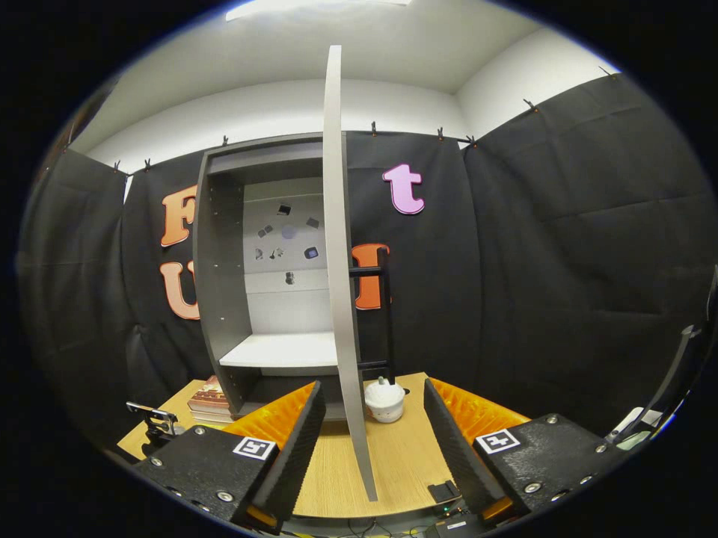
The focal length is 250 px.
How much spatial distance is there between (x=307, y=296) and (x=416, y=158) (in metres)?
0.865

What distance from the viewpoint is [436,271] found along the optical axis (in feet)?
3.308

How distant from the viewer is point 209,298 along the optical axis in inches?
20.35

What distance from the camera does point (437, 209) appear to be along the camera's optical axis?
3.347 ft

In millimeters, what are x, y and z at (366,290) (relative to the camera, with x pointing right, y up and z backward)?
(29, -98, -971)

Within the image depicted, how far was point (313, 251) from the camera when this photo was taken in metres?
0.796

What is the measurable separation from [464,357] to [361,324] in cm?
54.6

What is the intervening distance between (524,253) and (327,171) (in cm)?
97.4

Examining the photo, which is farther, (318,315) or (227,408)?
(318,315)

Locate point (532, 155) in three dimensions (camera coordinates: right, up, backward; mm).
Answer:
(726, 552, -704)

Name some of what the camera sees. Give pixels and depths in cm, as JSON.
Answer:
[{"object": "cabinet door", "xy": [340, 285], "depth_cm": 17.1}]

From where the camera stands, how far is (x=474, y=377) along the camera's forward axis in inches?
39.67

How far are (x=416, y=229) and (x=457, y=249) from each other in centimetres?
21.6

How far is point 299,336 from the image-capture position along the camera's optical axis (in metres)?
0.729

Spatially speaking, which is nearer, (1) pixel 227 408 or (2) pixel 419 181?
(1) pixel 227 408

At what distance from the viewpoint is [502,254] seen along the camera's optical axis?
935 mm

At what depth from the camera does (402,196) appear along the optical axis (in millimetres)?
1008

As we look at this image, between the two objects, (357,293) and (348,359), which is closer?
(348,359)
